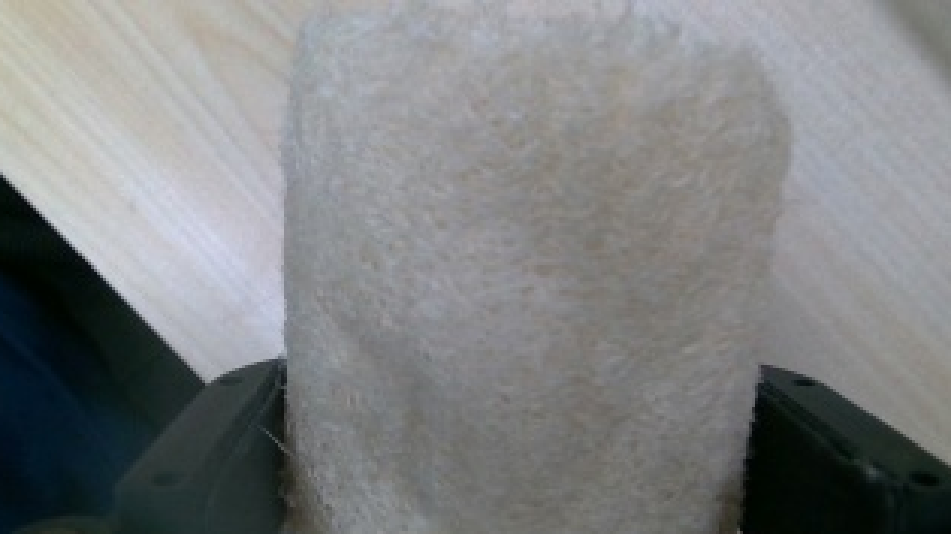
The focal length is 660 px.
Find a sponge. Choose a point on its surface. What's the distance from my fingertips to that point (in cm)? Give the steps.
Where the fingertips would meet: at (500, 399), depth ≈ 11.2 cm
Sponge: at (535, 158), depth ≈ 6.0 cm
Forward = object depth - fingertip depth = 6.0 - 11.2 = -5.2 cm
Right of the fingertips ≈ -0.1 cm
Down from the fingertips ≈ -2.5 cm
Straight-line distance = √(forward² + right² + down²) = √((-5.2)² + (-0.1)² + (-2.5)²) = 5.8 cm
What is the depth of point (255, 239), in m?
0.169
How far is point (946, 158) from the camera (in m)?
0.125
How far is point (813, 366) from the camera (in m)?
0.142
